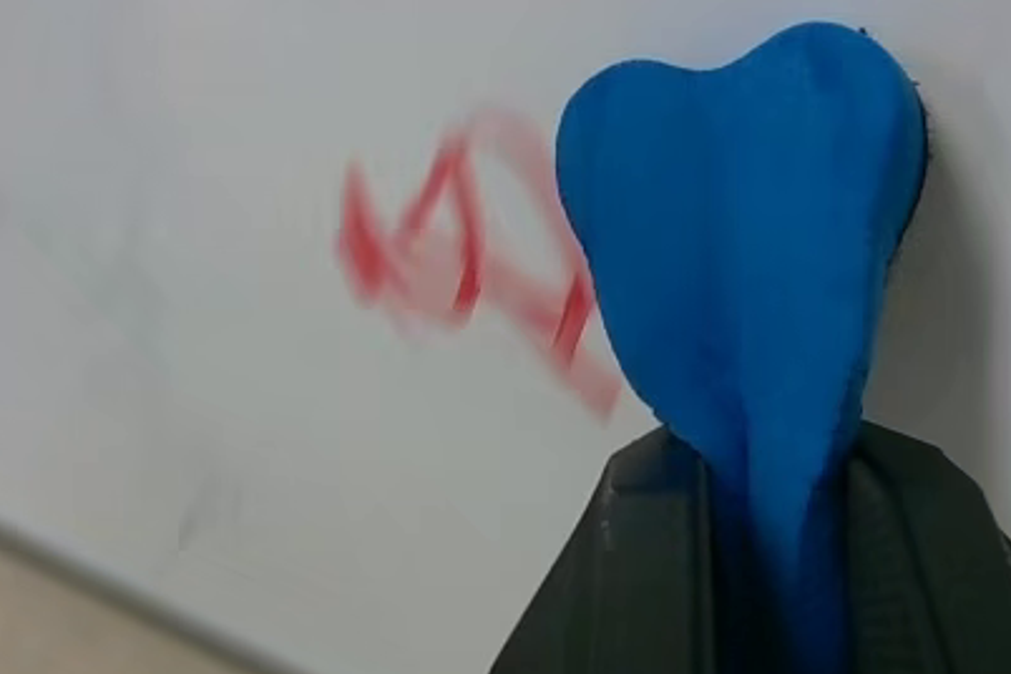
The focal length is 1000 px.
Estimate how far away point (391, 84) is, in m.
0.119
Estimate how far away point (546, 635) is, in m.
0.069
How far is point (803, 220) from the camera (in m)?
0.090
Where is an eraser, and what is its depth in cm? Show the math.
Location: (743, 247)
Endpoints: (724, 66), (849, 659)
Apparent size = sqrt((849 - 724)**2 + (659 - 66)**2) = 606 px
Physical size ~ 5.5 cm
Depth = focal length * physical size / apparent size = 1000 * 5.5 / 606 = 9.1 cm
